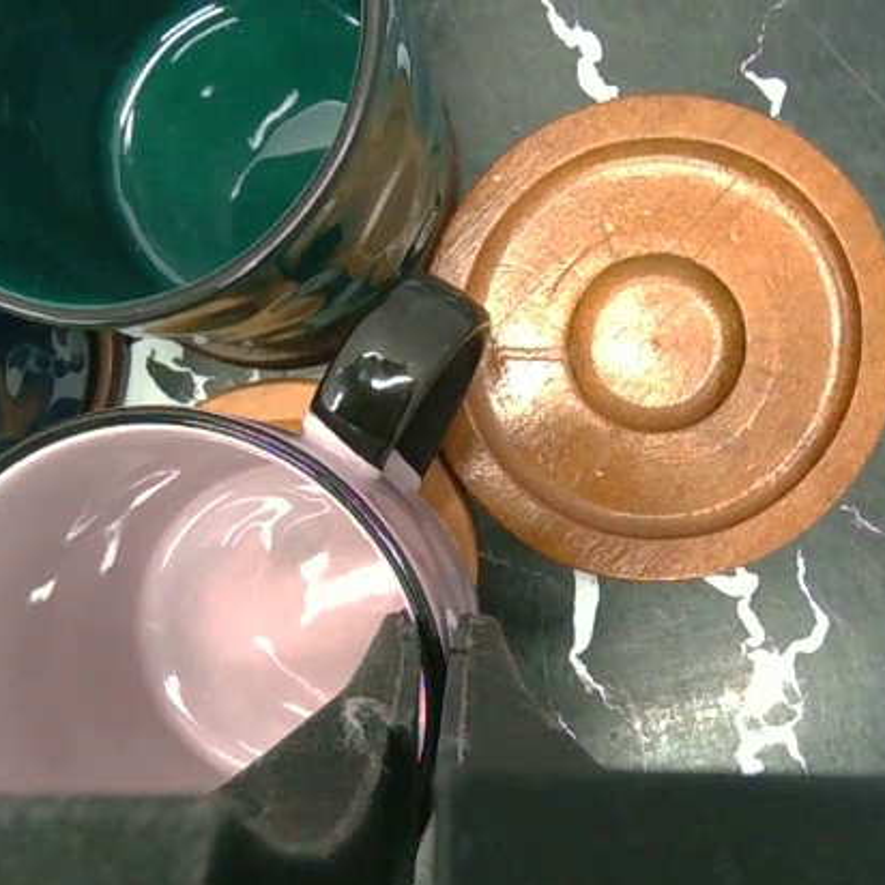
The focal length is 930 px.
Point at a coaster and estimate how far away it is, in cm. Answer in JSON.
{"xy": [662, 245], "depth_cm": 21.2}
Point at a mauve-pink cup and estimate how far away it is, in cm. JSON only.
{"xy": [157, 578], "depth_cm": 17.2}
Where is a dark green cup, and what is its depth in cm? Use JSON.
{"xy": [157, 166], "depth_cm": 21.2}
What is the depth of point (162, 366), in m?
0.231
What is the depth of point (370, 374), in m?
0.142
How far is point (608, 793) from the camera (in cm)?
3.4
